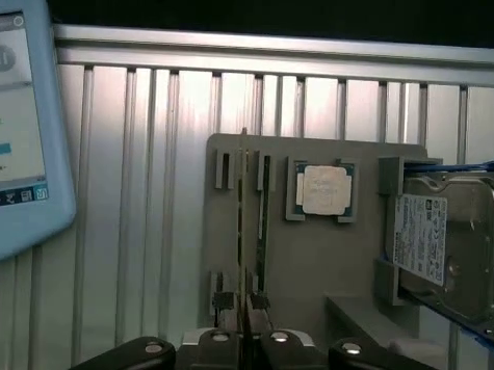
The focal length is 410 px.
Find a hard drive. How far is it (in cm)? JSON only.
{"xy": [465, 262], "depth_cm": 26.2}
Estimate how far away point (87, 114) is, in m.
0.383
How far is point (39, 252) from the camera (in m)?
0.377
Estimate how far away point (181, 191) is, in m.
0.380
